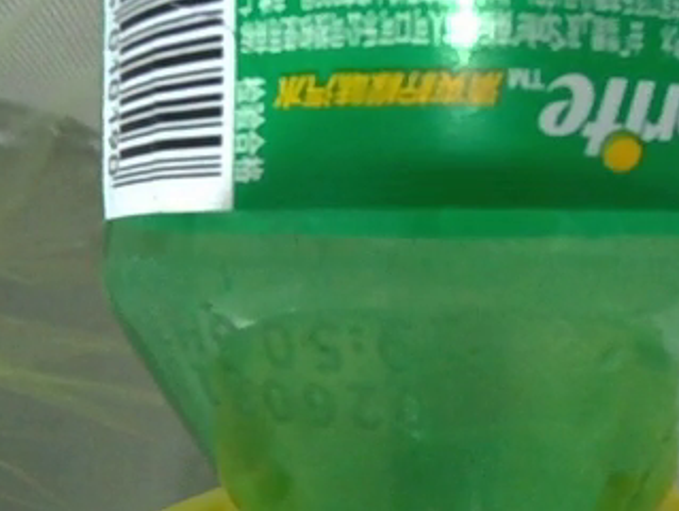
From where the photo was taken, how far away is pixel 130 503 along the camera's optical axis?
1.217 feet

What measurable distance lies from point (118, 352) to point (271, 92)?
335 millimetres

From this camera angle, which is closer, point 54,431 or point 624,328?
point 624,328

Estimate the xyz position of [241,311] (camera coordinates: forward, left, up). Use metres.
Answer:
(0.065, 0.007, -0.004)

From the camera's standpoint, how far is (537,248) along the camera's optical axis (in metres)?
0.060

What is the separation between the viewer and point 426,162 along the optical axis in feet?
0.199

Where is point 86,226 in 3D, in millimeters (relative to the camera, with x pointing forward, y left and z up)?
(384, 111, 13)

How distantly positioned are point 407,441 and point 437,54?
0.093 feet

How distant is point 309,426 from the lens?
0.207ft

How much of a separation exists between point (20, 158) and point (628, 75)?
339 millimetres

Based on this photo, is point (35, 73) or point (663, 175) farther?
point (35, 73)

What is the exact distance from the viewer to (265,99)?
0.213 feet

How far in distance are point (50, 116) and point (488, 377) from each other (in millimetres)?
316

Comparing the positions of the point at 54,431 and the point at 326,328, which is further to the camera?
the point at 54,431

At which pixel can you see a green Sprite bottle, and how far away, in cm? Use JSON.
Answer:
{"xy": [443, 188], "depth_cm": 6.0}

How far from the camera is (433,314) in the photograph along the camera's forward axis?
0.060m

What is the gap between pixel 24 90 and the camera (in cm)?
31.9

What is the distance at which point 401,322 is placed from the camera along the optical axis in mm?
60
